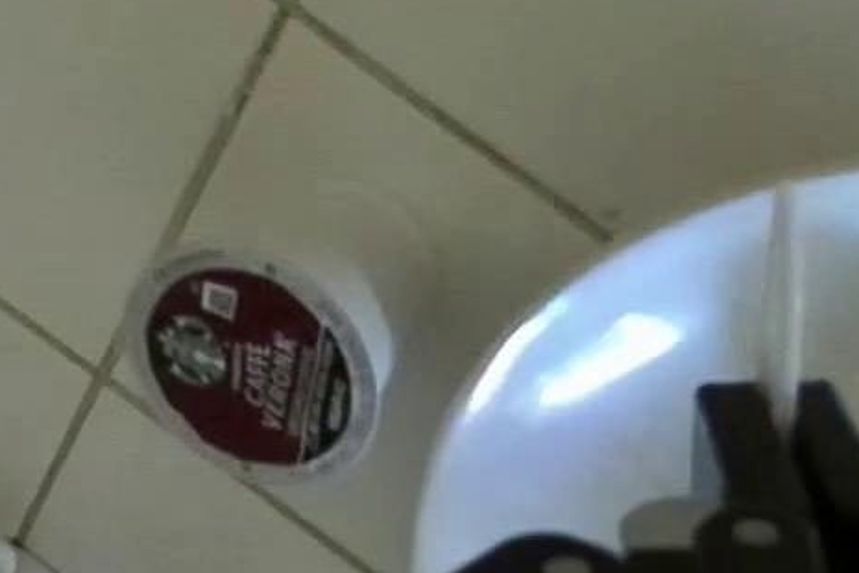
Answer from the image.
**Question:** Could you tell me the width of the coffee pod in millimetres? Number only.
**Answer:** 46

